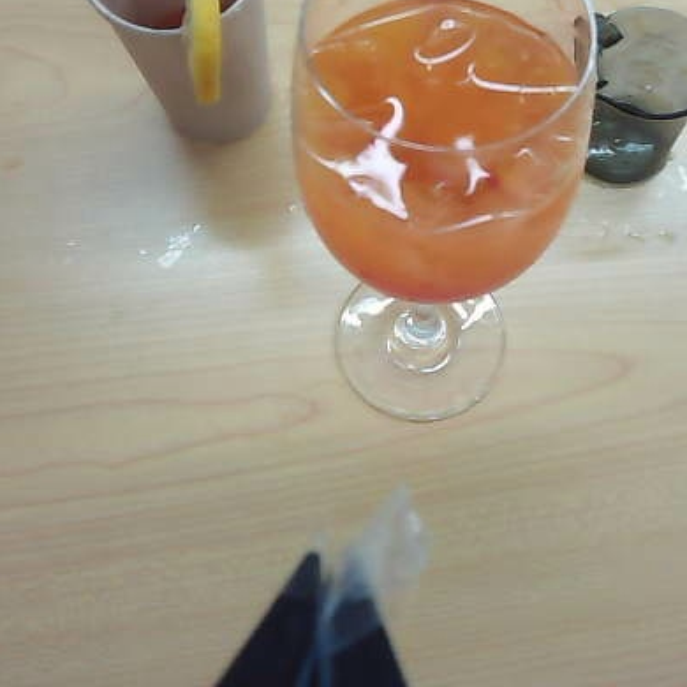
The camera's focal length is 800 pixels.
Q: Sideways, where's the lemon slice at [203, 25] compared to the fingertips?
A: left: 6.3 centimetres
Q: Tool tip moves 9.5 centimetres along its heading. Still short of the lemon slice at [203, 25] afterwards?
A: yes
